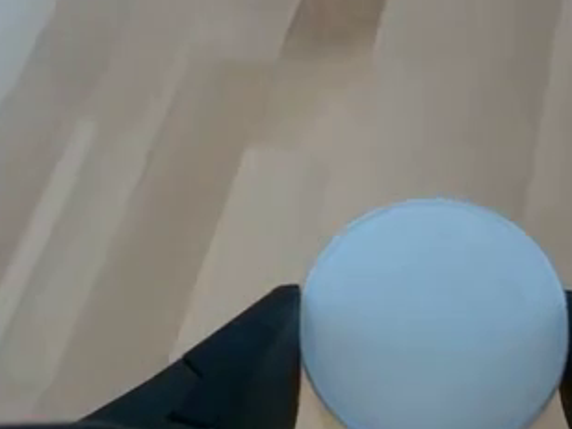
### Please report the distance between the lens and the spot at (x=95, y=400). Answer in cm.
27.8 cm

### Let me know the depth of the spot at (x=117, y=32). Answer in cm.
35.8 cm

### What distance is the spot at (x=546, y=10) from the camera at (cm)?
30.6 cm

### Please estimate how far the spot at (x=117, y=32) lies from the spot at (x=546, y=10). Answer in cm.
23.8 cm

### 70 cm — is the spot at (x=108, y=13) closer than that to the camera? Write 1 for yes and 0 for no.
1

